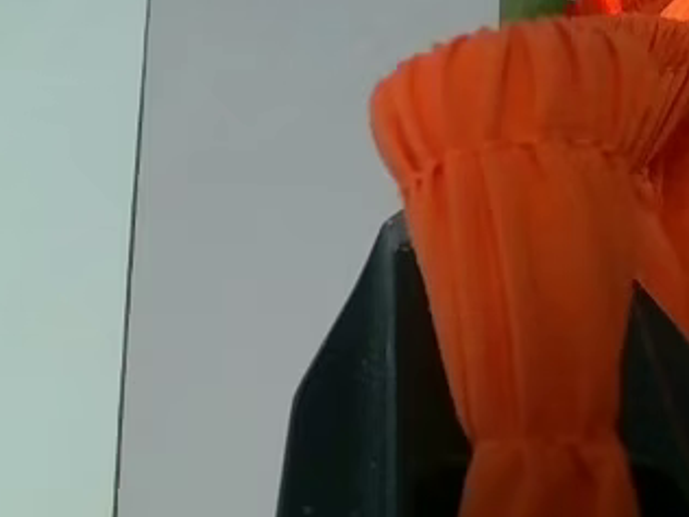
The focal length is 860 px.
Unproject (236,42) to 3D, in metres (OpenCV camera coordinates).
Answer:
(-0.049, -0.096, 0.379)

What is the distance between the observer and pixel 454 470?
0.206 ft

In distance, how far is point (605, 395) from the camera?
6.5 cm

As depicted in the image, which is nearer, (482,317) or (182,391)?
(482,317)

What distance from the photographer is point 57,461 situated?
327 mm

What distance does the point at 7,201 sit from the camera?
0.394 m

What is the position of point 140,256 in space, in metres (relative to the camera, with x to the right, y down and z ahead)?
(-0.082, -0.001, 0.350)

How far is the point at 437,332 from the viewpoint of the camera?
67mm

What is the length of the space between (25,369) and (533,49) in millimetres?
323

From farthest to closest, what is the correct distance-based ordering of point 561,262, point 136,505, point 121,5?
point 121,5 > point 136,505 > point 561,262

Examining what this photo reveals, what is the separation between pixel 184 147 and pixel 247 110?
0.103ft

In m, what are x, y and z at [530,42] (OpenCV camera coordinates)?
(0.014, -0.017, 0.065)

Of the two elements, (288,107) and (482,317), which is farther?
(288,107)

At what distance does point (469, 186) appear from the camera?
0.212 ft

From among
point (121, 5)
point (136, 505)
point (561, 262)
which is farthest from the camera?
point (121, 5)

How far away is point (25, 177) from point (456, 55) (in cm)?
36.5

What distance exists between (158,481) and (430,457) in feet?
0.860

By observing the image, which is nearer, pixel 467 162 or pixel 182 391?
pixel 467 162

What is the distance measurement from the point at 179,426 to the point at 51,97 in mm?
189

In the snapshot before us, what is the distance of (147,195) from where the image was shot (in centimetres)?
36.2

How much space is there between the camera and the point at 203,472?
0.300 metres

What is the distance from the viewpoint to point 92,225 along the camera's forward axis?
36.8 cm

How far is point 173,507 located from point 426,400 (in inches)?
10.06
